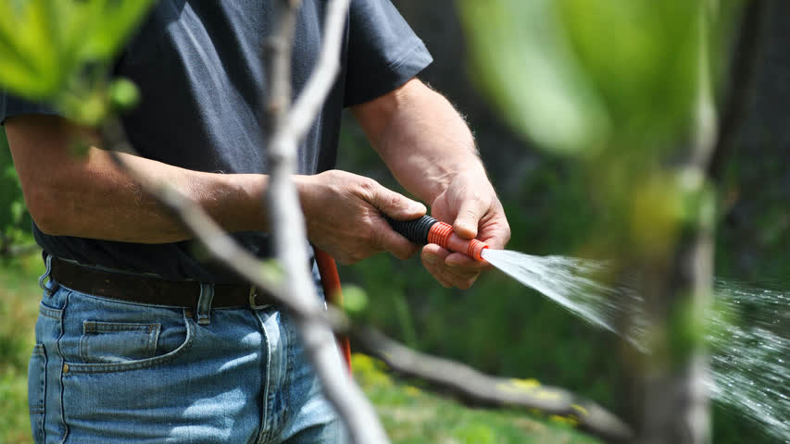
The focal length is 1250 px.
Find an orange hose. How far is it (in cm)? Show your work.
Pixel: (332, 295)
Edges: (321, 250), (350, 373)
Size in pixels = √((350 − 321)² + (373 − 250)²) = 126 px
Actual size ≈ 14.4 cm
Depth = focal length × actual size / size in pixels = 1250 × 14.4 / 126 = 142.9 cm
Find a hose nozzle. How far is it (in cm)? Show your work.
Pixel: (437, 236)
Edges: (387, 219), (482, 250)
Size in pixels = √((482 − 387)² + (250 − 219)²) = 100 px
Actual size ≈ 10.2 cm
Depth = focal length × actual size / size in pixels = 1250 × 10.2 / 100 = 127.5 cm
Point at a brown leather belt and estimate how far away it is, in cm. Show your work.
Pixel: (150, 289)
Edges: (50, 274), (272, 302)
Size in pixels = √((272 − 50)² + (302 − 274)²) = 224 px
Actual size ≈ 22.6 cm
Depth = focal length × actual size / size in pixels = 1250 × 22.6 / 224 = 126.1 cm
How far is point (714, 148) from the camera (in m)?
0.60
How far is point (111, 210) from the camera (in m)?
1.19
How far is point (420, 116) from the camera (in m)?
1.46
